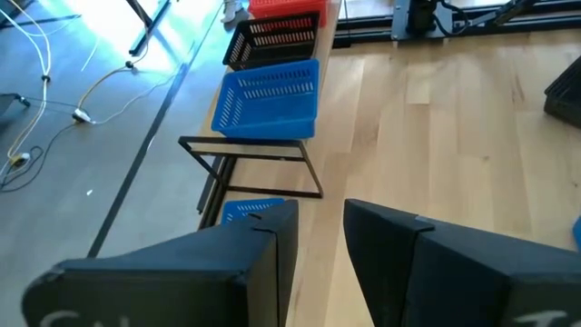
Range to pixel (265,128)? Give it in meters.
0.413 m.
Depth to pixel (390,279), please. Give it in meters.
0.073 m.
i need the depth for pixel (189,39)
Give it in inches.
99.9 in.
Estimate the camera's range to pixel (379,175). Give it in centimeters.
54.7 cm.
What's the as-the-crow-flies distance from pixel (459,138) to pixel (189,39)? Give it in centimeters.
255.8 cm.
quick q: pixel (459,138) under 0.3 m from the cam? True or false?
False.
